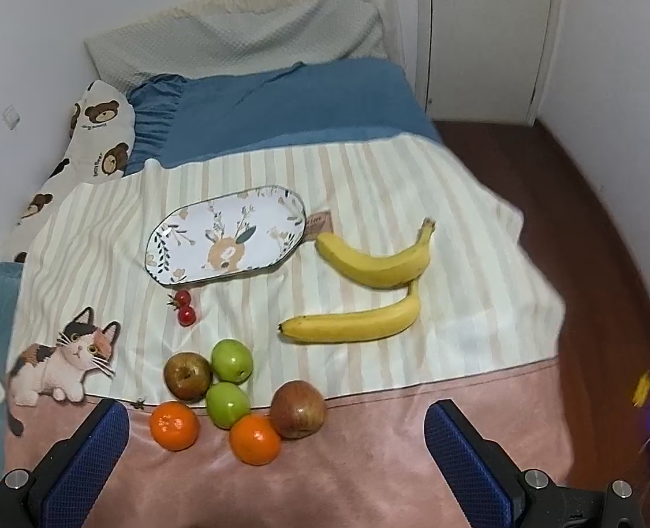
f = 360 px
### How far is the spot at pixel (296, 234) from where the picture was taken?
~52.3 cm

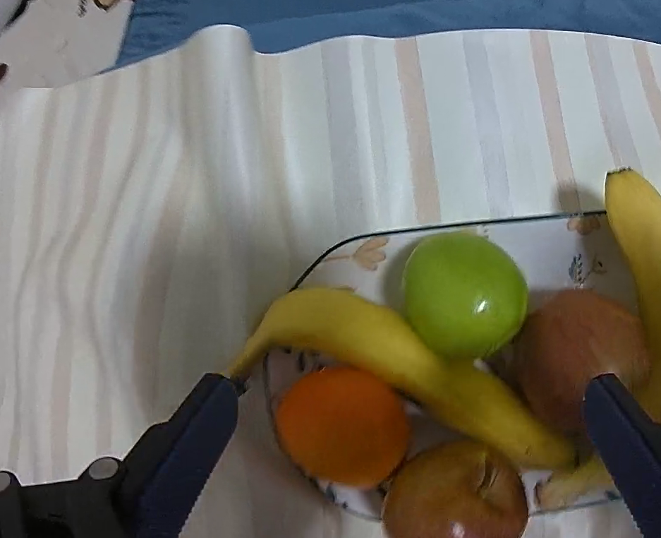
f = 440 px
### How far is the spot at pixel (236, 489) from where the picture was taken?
~20.1 cm

